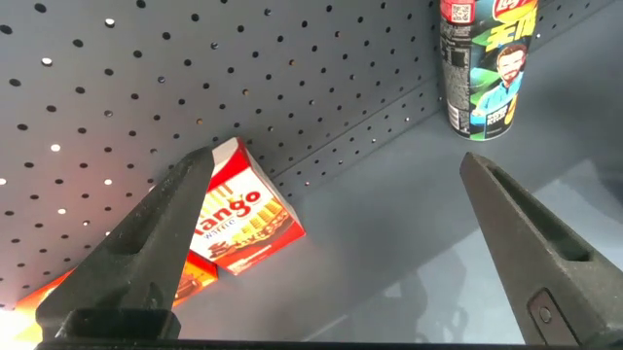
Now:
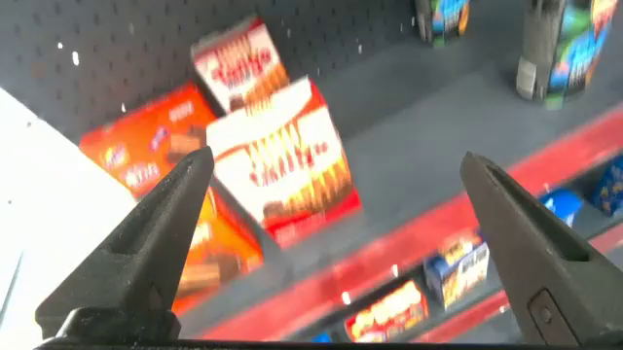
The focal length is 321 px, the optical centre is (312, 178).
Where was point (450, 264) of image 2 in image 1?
out of view
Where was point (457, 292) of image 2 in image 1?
out of view
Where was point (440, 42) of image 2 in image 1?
[477, 137]
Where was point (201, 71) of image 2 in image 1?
hidden
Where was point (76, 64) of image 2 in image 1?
out of view
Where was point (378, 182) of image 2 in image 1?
out of view
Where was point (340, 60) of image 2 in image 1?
[348, 157]
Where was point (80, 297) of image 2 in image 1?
on the gripper
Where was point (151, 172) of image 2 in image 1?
hidden
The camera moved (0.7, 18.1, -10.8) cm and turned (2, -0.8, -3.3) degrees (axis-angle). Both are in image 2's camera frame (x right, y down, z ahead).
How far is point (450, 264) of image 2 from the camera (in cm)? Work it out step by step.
Match in image 1: out of view, so can't triangulate
Depth ≈ 54.3 cm
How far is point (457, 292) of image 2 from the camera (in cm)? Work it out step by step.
Match in image 1: out of view, so can't triangulate
Depth ≈ 61.5 cm
